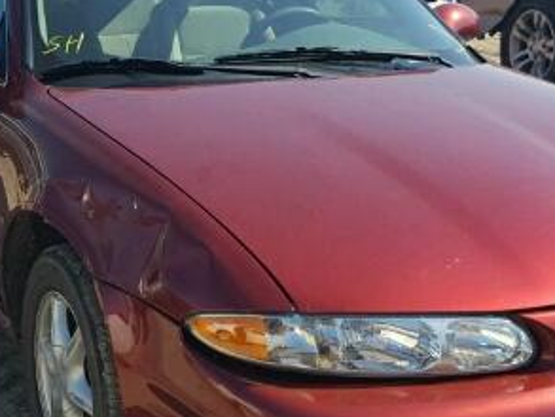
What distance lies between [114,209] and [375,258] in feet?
2.16

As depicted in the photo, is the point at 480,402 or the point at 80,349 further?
the point at 80,349

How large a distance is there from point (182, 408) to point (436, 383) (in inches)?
21.3

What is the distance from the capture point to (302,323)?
246 centimetres

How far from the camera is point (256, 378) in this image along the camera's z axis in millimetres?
2453

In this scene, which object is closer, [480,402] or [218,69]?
[480,402]

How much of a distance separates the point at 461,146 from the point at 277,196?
0.58 meters

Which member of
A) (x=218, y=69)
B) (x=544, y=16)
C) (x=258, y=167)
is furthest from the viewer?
(x=544, y=16)

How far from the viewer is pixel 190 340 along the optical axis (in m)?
2.54

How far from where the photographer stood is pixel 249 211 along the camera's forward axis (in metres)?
2.69

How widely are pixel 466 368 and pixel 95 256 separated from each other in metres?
0.92

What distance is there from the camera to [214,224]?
2.64 meters

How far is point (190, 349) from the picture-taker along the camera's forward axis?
2.54m

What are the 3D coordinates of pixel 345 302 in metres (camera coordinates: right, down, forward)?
(0.14, 0.19, 2.47)

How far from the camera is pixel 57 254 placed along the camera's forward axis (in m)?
3.03

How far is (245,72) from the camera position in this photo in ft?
11.7

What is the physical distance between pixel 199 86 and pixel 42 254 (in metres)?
0.69

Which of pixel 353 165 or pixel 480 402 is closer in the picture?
pixel 480 402

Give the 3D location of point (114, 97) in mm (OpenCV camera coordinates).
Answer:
(-446, -304, 3304)

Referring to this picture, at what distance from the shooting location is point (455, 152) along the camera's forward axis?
9.98ft

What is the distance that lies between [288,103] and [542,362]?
1.14 meters

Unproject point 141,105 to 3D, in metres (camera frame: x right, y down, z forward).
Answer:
(-0.37, -0.28, 3.25)

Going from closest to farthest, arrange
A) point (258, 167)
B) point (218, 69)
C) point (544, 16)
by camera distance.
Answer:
point (258, 167)
point (218, 69)
point (544, 16)
